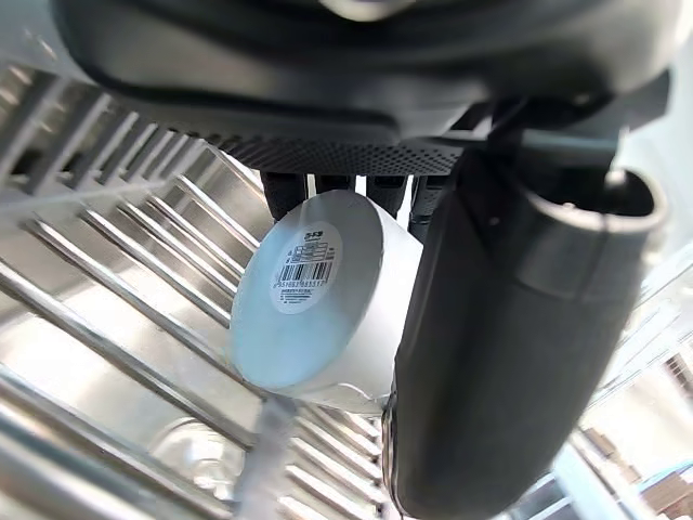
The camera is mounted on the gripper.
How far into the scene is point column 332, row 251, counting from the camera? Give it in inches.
4.1 inches.
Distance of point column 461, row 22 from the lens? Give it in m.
0.037 meters.
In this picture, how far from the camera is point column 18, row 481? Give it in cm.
6.9 centimeters.
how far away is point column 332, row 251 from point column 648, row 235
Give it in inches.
3.1 inches.
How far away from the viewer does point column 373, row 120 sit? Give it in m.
0.052 meters.
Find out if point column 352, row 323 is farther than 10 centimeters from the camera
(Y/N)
N.
